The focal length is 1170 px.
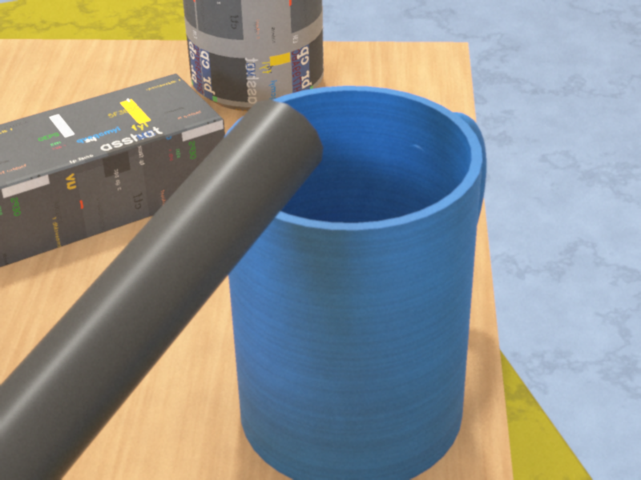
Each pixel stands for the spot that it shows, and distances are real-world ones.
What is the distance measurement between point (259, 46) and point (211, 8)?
0.090 ft

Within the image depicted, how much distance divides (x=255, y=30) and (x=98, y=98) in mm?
79

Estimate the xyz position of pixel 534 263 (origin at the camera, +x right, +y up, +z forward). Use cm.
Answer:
(30.5, -3.4, 166.4)

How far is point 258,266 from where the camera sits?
0.328 meters

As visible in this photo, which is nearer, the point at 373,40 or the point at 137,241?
the point at 137,241

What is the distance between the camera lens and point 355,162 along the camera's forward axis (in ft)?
1.252

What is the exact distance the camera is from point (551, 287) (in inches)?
63.79

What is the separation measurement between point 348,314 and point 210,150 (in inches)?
7.12

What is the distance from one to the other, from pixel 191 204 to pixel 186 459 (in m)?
0.148

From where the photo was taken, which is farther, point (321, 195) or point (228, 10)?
point (228, 10)

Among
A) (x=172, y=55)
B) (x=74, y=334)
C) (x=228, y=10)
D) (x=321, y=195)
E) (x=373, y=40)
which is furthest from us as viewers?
(x=373, y=40)

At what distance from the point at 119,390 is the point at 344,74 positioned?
0.369 m

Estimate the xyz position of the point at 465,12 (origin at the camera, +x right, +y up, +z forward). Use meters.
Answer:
(0.285, 0.449, 2.299)

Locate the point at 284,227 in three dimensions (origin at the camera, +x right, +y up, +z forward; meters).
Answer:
(-0.010, 0.003, 0.312)

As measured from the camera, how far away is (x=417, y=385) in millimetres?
349

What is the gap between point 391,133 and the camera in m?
0.371

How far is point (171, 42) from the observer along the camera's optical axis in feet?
2.017

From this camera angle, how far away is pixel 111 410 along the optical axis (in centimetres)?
23.8

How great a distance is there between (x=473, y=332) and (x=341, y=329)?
113 mm

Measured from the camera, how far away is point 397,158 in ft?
1.233

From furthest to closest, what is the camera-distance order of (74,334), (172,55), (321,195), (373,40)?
(373,40) > (172,55) > (321,195) > (74,334)

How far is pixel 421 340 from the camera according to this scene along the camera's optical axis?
338 millimetres

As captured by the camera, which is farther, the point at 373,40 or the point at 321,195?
the point at 373,40
